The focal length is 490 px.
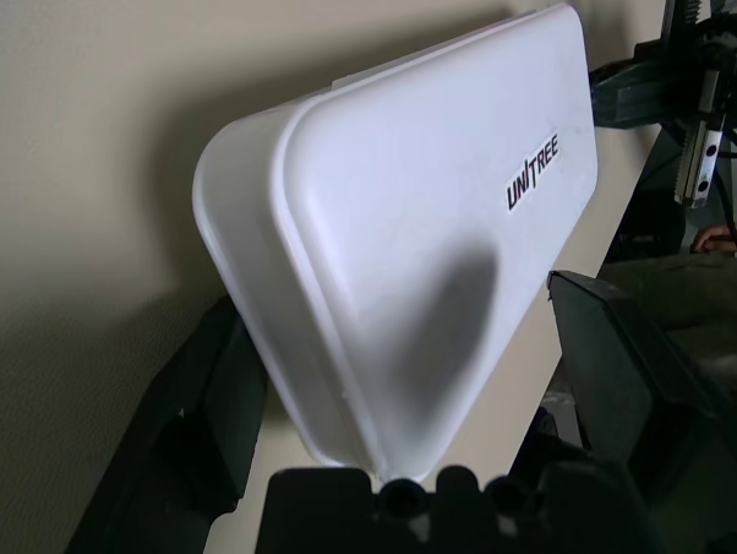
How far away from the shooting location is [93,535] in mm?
63

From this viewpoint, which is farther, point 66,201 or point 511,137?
point 511,137

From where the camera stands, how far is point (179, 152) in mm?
105

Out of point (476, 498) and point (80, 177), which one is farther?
point (80, 177)

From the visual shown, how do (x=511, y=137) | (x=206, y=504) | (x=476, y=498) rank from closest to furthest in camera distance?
(x=476, y=498) < (x=206, y=504) < (x=511, y=137)

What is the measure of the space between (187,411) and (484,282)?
0.264ft

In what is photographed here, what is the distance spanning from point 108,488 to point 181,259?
5.2 cm

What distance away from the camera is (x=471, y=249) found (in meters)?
0.123

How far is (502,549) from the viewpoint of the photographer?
0.187ft

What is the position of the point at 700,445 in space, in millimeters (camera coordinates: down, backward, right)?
(25, -71, 50)

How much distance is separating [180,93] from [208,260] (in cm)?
3.7

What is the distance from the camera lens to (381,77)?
0.331ft

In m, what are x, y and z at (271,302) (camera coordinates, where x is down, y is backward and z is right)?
(0.005, -0.094, -0.019)

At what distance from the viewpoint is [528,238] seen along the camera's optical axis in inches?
5.97

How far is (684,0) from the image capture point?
24.3cm

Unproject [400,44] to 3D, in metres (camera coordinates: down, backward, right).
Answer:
(-0.075, -0.155, 0.011)

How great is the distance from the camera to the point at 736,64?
233mm

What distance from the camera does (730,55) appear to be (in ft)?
0.766

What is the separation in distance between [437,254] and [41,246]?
78 millimetres

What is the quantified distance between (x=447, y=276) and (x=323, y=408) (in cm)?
4.1

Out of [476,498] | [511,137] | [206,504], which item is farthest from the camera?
[511,137]

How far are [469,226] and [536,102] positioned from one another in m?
0.064

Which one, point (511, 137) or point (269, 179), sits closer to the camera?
point (269, 179)
